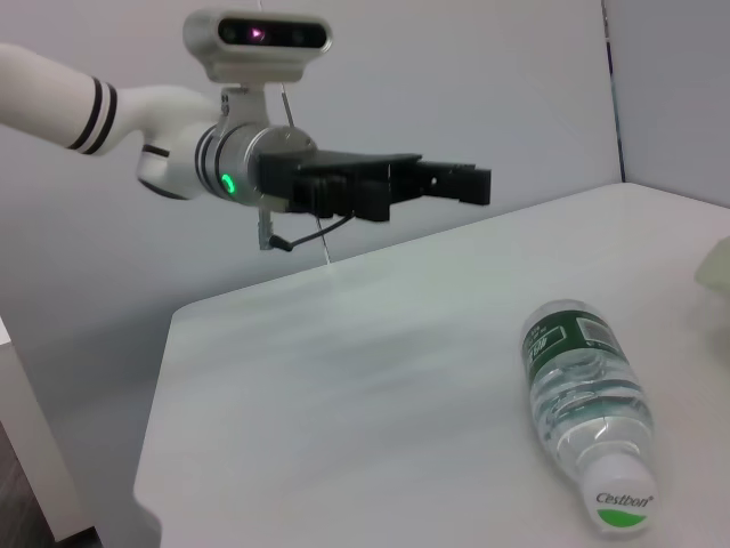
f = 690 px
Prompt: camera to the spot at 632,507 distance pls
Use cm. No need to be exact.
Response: 30

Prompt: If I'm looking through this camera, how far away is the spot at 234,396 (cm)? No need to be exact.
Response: 56

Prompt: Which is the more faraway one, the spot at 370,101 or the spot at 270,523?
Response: spot at 370,101

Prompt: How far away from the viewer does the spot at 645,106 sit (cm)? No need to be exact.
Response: 81

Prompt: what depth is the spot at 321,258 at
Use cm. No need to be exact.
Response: 86

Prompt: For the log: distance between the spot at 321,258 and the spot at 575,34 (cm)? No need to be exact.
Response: 41

